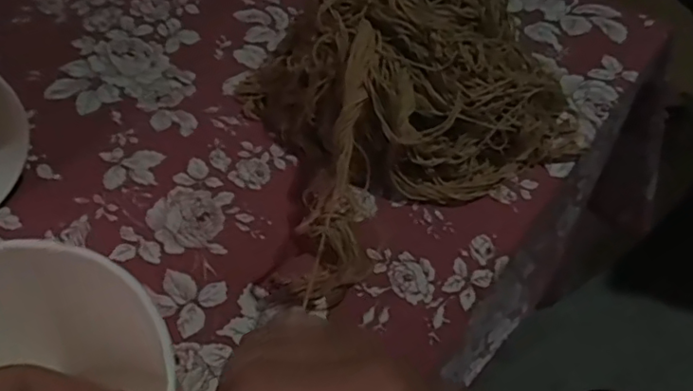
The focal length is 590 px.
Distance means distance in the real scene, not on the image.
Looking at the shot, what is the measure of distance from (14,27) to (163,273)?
1.177 ft

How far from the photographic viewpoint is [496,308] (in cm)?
56.6

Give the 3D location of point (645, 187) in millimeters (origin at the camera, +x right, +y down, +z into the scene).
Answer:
(348, -9, 674)

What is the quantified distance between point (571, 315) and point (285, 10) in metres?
0.91

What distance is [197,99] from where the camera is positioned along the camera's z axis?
0.53 meters

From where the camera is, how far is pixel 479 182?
436 mm

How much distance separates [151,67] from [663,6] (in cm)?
90.0

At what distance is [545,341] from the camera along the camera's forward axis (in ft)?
4.00

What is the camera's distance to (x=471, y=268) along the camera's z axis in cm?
40.7

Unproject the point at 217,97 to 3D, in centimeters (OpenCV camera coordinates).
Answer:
(-11.4, -8.7, 52.3)

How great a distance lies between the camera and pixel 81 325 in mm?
338

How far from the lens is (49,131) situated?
0.51 metres

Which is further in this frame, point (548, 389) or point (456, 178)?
point (548, 389)

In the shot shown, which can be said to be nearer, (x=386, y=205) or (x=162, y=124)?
(x=386, y=205)

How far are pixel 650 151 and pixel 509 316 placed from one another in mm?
244

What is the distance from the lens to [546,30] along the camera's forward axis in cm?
55.1

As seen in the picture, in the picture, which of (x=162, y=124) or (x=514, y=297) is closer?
(x=162, y=124)

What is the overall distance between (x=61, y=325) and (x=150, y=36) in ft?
1.12

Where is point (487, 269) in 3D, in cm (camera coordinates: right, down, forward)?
(9.8, 5.1, 40.5)

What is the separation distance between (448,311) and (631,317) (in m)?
0.93

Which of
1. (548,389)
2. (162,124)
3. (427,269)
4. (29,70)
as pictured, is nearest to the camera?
(427,269)

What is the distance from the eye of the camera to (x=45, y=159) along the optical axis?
0.49m

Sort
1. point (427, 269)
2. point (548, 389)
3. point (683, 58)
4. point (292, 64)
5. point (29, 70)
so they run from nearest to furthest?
point (427, 269) → point (292, 64) → point (29, 70) → point (683, 58) → point (548, 389)
